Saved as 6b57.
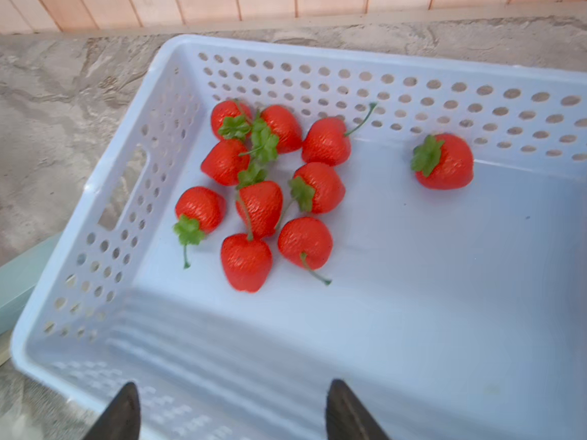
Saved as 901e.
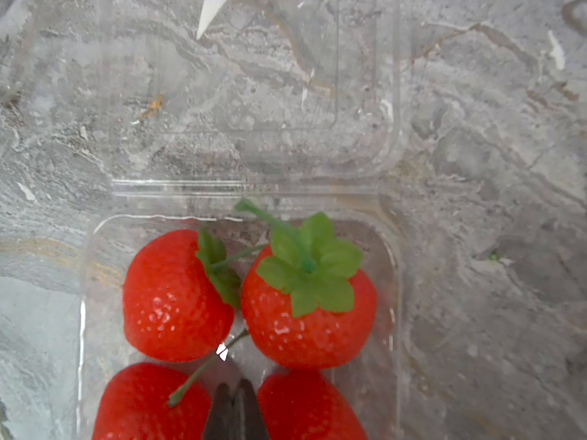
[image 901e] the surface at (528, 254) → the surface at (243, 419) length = 4 in
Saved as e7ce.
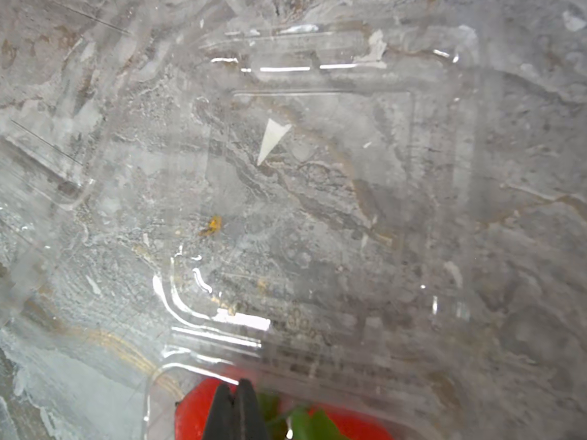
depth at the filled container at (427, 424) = 5 in
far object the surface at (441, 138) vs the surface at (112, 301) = The surface at (112, 301)
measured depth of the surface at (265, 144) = 6 in
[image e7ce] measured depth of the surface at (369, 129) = 5 in
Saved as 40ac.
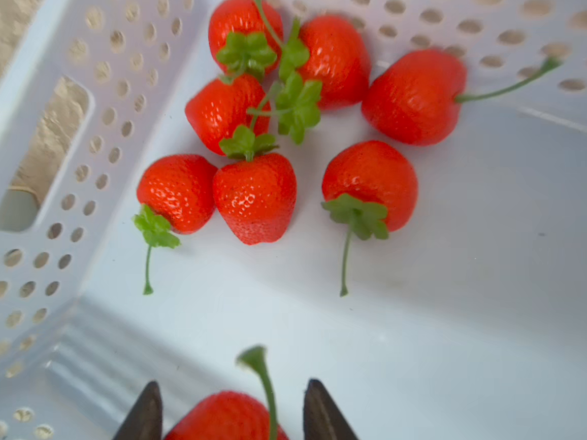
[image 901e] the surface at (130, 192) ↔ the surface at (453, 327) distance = 5 in
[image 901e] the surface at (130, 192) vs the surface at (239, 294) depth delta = 1 in
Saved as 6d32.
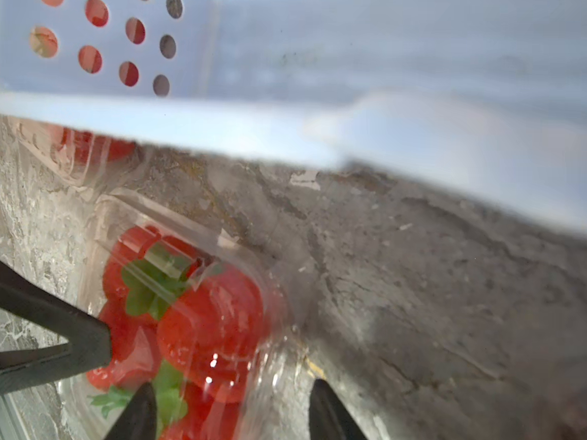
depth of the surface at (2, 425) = 11 in
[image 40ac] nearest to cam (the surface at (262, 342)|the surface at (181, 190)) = The surface at (181, 190)
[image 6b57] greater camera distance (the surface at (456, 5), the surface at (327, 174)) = The surface at (456, 5)
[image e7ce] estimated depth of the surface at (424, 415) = 5 in
